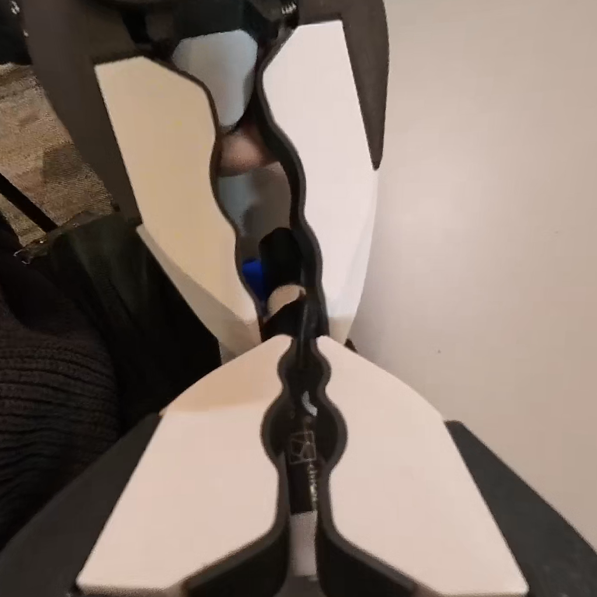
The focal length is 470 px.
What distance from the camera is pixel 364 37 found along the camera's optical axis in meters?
0.15

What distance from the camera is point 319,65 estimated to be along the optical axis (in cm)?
14.3

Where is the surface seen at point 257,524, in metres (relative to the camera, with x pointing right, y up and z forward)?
(-0.006, -0.036, 0.069)

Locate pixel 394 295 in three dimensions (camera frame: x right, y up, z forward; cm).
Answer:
(4.0, -0.1, 19.7)

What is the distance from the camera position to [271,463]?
0.08 meters

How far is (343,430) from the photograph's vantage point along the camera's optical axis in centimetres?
9.1

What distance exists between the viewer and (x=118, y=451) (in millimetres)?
84

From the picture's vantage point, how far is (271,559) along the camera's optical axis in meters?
0.07

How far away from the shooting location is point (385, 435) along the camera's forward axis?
0.09m

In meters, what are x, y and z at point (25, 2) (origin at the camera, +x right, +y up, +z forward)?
(-0.068, 0.071, 0.131)

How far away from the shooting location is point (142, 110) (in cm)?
13.5

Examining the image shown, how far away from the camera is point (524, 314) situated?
0.18 meters
